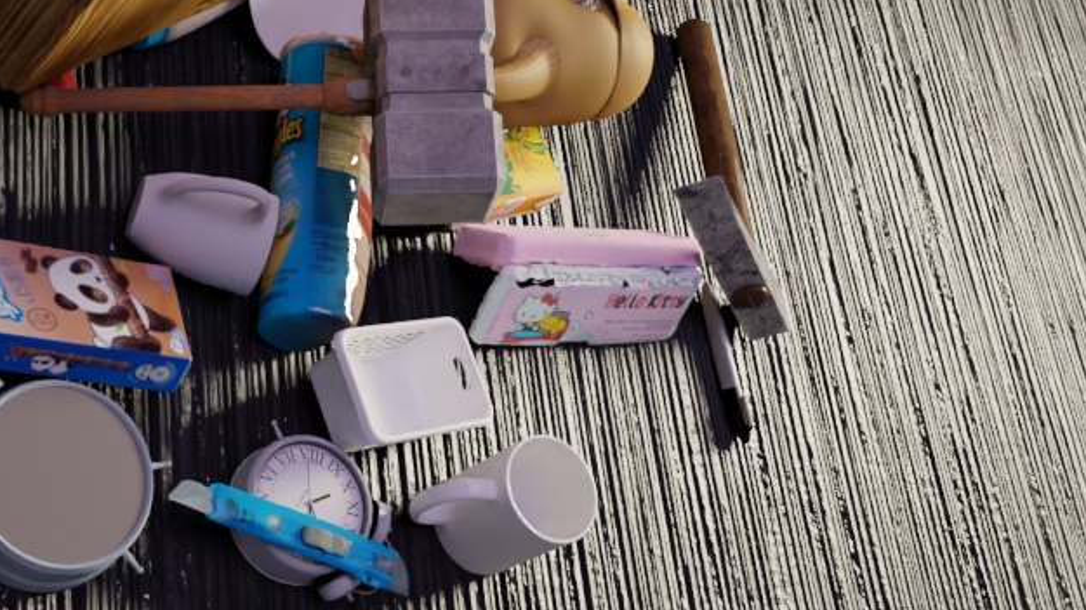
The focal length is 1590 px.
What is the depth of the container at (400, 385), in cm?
109.4
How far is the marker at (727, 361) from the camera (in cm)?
129.4
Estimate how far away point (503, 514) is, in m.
1.04
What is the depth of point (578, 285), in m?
1.18
